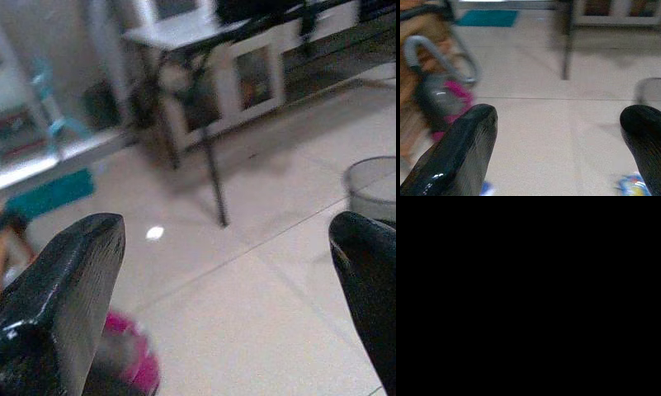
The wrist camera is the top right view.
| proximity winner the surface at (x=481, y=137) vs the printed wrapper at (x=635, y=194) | surface at (x=481, y=137) |
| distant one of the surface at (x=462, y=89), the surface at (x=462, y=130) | surface at (x=462, y=89) |
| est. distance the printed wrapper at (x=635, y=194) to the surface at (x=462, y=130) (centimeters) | 84 |
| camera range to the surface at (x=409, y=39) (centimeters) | 85 |
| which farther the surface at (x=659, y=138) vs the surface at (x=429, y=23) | surface at (x=429, y=23) |
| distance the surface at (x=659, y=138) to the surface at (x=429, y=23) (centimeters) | 109 |
